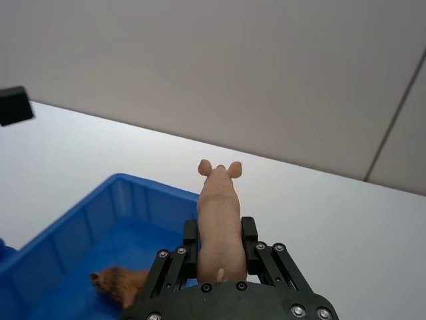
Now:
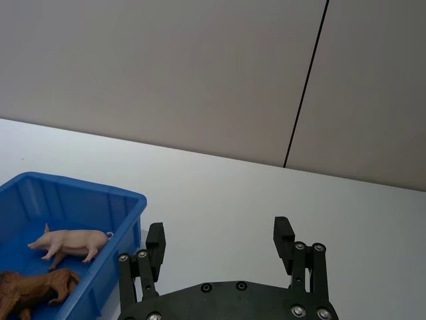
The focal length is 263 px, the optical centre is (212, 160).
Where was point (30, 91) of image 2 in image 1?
[108, 87]
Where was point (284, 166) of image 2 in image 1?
[365, 180]
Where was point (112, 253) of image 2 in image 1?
hidden
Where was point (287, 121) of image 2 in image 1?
[376, 132]
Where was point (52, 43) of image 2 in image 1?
[134, 42]
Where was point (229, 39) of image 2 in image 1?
[321, 41]
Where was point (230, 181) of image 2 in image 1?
[308, 193]
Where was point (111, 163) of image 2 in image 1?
[184, 164]
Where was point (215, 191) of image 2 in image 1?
[293, 203]
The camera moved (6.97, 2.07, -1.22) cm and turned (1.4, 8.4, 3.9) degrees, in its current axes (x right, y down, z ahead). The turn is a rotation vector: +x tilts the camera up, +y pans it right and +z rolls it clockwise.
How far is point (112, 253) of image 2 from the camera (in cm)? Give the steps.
Match in image 1: hidden, so can't triangulate
Depth by eye ≈ 25.5 cm
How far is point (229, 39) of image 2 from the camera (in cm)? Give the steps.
Match in image 1: (321, 41)
Lens distortion: small
Without the rotation = (321, 41) rotated by (-1.4, -8.4, -3.9) degrees = (270, 48)
Parallax in x = 270 - 229 = 41 px
Pixels from centre = 270 - 212 = 58 px
Depth = (focal length * move right - pixels from centre * move ahead) / parallax = (263 * 6.97 - 58 * (-1.22)) / 41 = (1833.11 - (-70.76)) / 41 = 1903.87 / 41 = 46.4 cm
